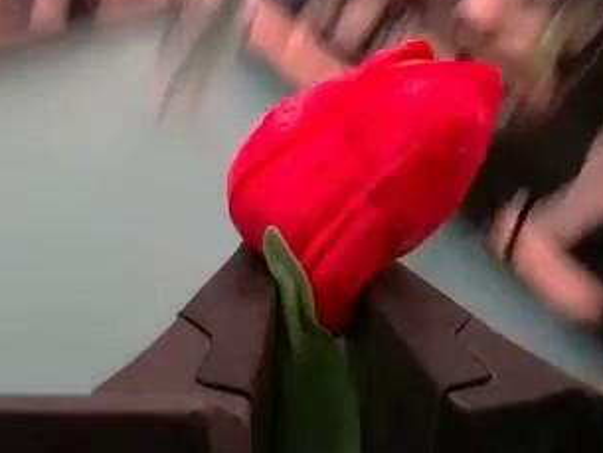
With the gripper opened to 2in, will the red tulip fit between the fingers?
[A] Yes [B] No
A
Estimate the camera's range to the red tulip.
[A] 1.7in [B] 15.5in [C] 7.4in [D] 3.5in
D
